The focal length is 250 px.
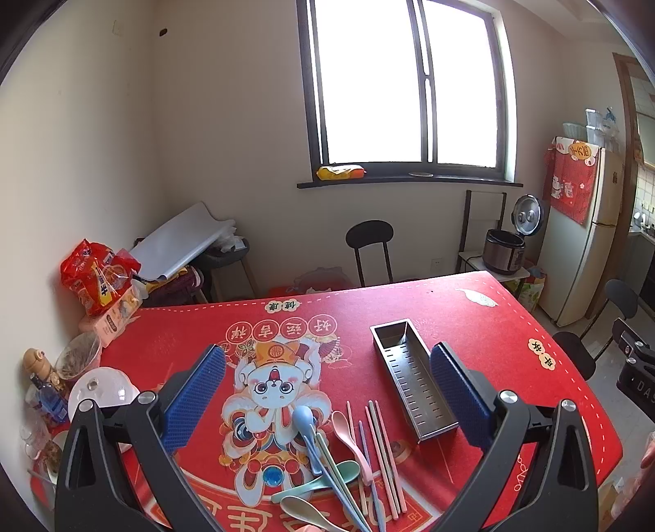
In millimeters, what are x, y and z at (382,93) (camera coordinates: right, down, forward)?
(332, -1028, 1162)

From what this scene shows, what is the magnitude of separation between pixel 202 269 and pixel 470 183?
1.604 m

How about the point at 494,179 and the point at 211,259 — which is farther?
the point at 494,179

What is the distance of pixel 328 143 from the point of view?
1.285 metres

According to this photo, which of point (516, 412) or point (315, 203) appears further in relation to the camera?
point (315, 203)

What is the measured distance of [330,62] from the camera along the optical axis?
1.034 metres

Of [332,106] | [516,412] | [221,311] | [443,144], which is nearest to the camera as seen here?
[516,412]

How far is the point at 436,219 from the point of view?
1428mm

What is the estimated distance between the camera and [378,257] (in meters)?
1.509

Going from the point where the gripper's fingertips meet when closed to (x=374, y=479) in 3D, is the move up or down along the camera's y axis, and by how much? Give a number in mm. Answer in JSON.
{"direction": "down", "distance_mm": 290}

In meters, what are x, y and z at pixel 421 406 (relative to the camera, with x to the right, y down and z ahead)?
(0.180, 0.250, 0.401)

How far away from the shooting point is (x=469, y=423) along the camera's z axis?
69mm

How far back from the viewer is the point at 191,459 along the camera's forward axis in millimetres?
313

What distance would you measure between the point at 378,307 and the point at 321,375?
0.261 m

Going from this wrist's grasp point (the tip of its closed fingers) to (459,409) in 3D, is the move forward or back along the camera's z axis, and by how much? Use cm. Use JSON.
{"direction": "back", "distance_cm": 5.2}

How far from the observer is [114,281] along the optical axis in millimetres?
611

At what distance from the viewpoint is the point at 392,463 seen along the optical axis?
1.011ft

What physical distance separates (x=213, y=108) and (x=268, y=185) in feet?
1.791

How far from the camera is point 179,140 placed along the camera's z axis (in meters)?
1.066

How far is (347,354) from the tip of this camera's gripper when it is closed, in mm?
437

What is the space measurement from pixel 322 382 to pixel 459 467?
0.319m

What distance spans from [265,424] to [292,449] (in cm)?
7.4

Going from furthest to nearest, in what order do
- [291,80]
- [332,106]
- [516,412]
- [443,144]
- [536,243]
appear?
[536,243] > [443,144] > [332,106] > [291,80] > [516,412]

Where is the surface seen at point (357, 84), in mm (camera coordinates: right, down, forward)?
(178, -1057, 1120)

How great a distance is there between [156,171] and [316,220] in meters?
0.971

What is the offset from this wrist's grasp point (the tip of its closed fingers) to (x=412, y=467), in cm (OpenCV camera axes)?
(14.0, 28.0, 16.7)

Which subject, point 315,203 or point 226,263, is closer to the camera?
point 226,263
